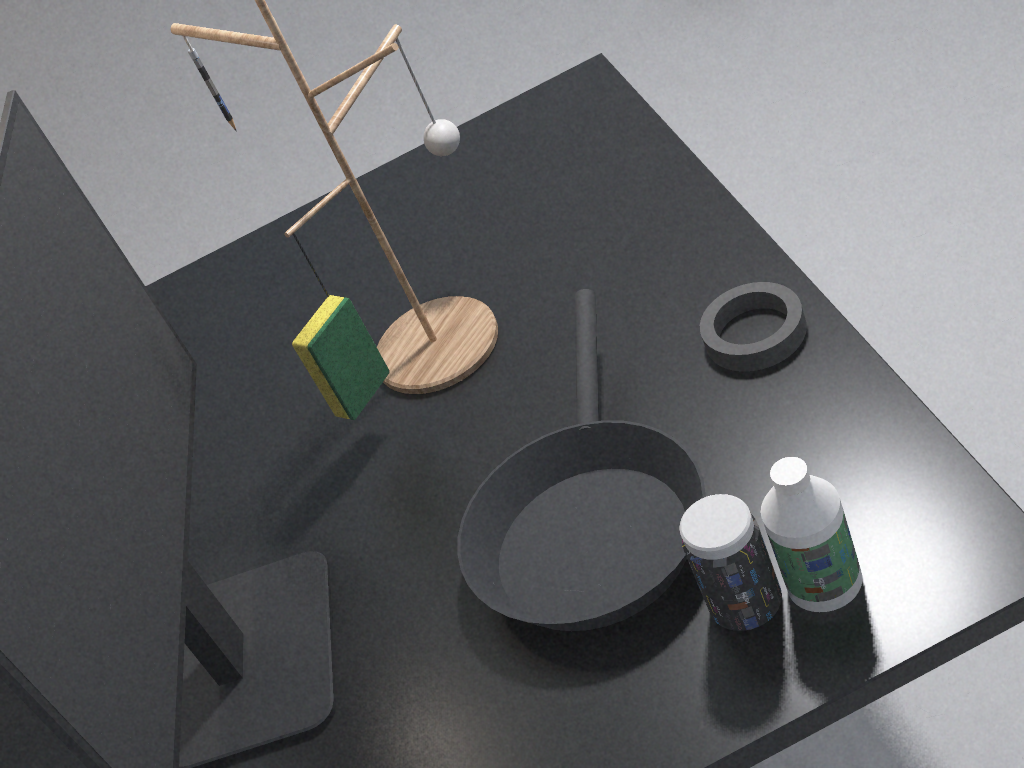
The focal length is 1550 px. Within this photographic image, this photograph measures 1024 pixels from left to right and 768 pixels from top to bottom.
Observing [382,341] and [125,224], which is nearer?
[382,341]

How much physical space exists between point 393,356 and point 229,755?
504mm

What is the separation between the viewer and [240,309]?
6.328 ft

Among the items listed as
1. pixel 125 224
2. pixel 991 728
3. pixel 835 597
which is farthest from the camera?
pixel 125 224

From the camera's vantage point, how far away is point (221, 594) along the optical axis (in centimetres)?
157.2

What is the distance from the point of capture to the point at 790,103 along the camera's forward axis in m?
3.024

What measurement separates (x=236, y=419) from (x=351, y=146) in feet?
5.812

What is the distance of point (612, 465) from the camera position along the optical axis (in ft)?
4.986

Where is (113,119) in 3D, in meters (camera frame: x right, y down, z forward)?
(-1.008, -0.669, 3.928)

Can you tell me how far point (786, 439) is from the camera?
4.847ft

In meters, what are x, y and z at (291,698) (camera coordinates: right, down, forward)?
(-0.205, 0.292, 1.444)

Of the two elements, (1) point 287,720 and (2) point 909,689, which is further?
(2) point 909,689

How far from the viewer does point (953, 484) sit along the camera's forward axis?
137.5 centimetres

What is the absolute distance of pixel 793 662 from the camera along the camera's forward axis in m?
1.301

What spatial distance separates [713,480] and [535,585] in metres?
0.196

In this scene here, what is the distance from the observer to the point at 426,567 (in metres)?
1.517

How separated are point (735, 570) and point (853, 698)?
0.141 meters
